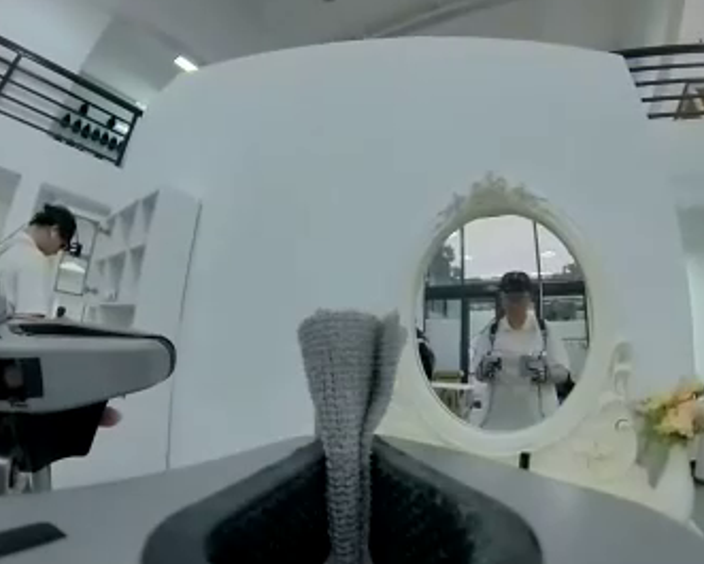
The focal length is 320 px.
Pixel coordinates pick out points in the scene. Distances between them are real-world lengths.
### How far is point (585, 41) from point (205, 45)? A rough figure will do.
Roughly 209 inches

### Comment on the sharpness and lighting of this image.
The room is brightly lit, but the image is soft and slightly blurry.

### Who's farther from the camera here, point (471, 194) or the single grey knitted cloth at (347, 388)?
Point (471, 194)

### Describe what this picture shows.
A wide-angle view of a bright white room shows a grey knitted item upright in the foreground, an ornate oval mirror reflecting a person in a dark cap, flowers on the right, and another person beside shelving on the left.

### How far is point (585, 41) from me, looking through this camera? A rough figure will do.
Roughly 123 inches

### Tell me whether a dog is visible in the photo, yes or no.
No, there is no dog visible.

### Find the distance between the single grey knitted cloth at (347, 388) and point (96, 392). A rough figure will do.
Roughly 5 inches

